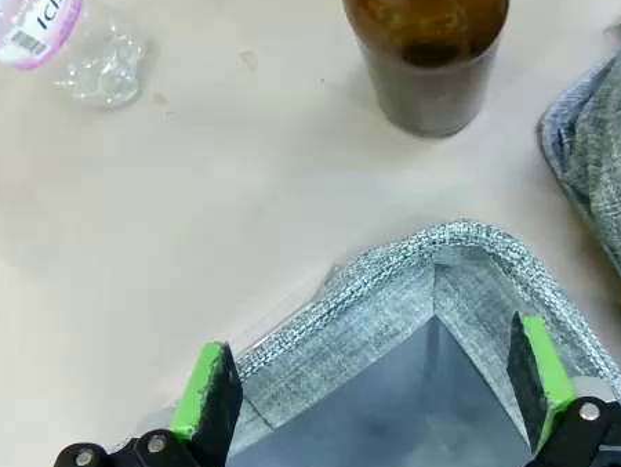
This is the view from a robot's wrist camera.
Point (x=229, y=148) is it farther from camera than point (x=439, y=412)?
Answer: yes
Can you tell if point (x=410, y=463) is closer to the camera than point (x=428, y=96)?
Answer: no
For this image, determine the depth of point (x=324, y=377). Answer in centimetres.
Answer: 23.7 centimetres
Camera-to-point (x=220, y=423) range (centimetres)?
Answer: 11.6 centimetres
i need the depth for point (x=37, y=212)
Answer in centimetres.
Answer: 29.7 centimetres
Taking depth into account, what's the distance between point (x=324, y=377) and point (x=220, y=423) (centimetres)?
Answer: 12.6 centimetres
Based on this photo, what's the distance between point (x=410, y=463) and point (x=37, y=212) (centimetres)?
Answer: 27.3 centimetres
